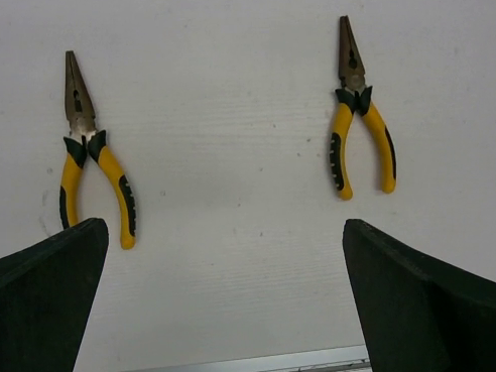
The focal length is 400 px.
1. Side of the yellow-handled pliers at <86, 140> with respect to the end effector: left or right?
Left.
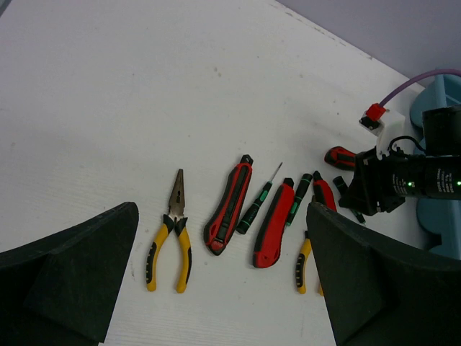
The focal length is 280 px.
2. Side of the pliers at <175, 220> with respect to the end effector: left or right?
Left.
